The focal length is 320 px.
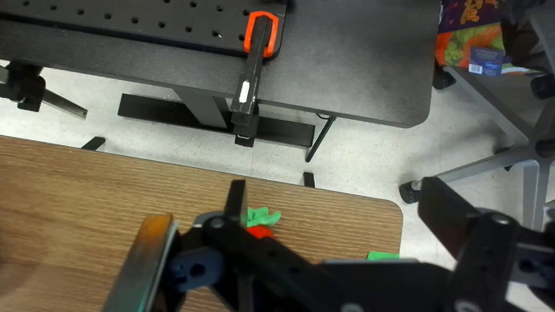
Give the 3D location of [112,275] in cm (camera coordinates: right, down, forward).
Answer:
(-15.7, 11.1, 30.0)

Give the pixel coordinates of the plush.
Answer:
(260,231)

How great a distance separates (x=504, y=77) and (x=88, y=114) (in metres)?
1.312

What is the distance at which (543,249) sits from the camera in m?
0.110

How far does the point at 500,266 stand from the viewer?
88mm

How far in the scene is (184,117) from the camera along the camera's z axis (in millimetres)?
1015

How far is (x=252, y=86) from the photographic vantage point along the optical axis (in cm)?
27.9

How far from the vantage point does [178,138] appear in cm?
103.2

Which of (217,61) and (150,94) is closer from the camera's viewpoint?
(217,61)

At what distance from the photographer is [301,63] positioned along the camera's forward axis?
1.066ft

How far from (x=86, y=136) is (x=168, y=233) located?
1.081m

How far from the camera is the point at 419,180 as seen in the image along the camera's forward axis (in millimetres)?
1068

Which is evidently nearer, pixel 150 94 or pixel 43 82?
pixel 43 82

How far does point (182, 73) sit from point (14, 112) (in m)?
1.024

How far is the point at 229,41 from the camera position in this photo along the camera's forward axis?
1.016 feet

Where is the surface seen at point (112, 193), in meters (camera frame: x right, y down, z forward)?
(-0.160, 0.035, 0.306)

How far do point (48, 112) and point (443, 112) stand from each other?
4.280 feet
